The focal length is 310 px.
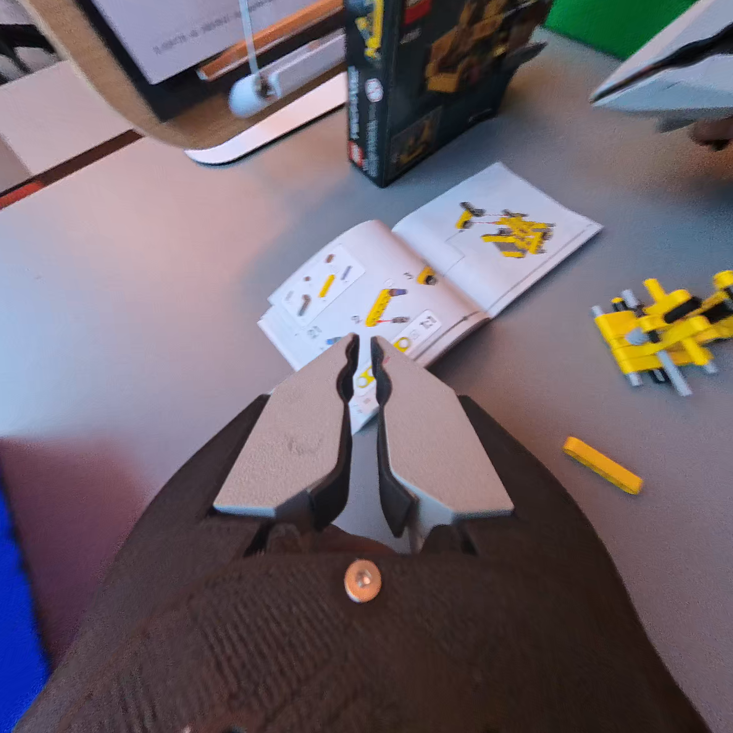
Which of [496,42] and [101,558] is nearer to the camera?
[101,558]

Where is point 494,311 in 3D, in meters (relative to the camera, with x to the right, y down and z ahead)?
(0.085, -0.036, 0.204)

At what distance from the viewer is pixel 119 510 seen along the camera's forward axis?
164 millimetres

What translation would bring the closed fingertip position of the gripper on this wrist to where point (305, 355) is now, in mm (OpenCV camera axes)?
(-37, 8, 37)

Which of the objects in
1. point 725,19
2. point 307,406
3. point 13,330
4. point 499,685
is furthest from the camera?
point 13,330

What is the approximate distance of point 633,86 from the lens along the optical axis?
16.0 cm

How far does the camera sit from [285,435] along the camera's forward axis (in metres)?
0.082

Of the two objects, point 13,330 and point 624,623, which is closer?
point 624,623

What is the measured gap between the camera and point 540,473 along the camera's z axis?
0.235 ft

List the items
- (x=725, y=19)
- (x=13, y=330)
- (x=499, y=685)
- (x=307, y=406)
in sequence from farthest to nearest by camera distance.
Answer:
(x=13, y=330) > (x=725, y=19) > (x=307, y=406) > (x=499, y=685)

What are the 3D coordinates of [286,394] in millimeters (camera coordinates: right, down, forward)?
(-25, 9, 95)

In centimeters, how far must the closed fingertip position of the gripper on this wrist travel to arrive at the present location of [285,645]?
12.2

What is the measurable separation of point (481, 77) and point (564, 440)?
0.897 feet

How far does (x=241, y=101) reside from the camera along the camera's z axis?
185 millimetres

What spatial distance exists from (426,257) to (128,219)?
0.771 feet

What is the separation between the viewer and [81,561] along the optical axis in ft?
0.510

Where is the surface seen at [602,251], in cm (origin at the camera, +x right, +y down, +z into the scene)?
(17.4, -8.5, 22.6)

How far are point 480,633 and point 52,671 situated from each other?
8.28 inches

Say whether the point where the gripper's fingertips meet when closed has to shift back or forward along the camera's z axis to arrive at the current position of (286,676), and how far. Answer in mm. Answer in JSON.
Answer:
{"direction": "back", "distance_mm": 112}

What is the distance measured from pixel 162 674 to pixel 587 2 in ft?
1.778

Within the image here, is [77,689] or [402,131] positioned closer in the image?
[77,689]

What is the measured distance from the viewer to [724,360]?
0.632 ft

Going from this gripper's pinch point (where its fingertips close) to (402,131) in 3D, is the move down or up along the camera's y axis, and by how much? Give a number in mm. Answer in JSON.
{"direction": "up", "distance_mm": 154}

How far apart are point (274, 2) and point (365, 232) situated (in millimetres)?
143

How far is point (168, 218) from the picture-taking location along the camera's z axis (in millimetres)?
243

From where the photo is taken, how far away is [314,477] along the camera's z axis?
7.1 centimetres

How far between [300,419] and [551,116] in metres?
0.368
